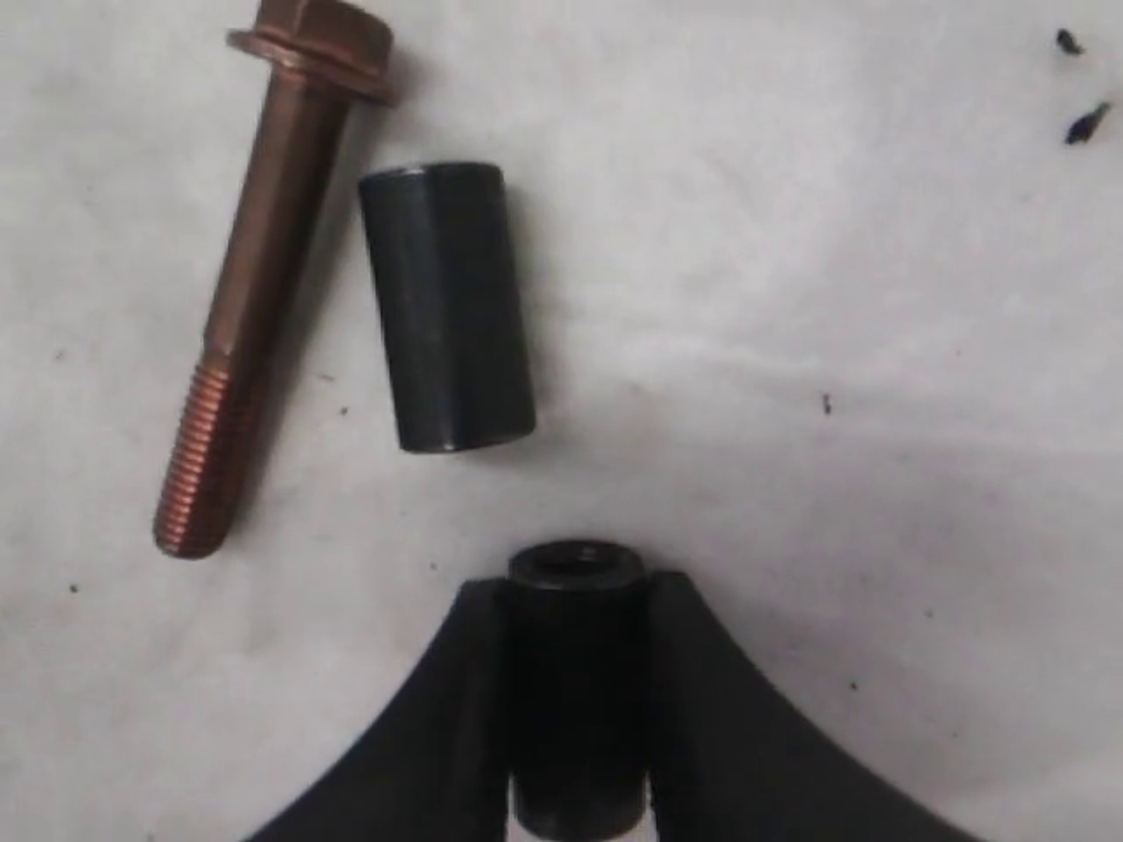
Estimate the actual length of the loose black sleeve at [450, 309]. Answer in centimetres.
Best guess, 3.3 cm.
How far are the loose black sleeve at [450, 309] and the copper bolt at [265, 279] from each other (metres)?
Somewhere around 0.025 m.
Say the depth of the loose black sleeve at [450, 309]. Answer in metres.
I'd estimate 0.100 m.
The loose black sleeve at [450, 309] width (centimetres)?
About 1.7 cm, judging by the image.
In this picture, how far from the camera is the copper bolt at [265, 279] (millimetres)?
That's 107 mm.
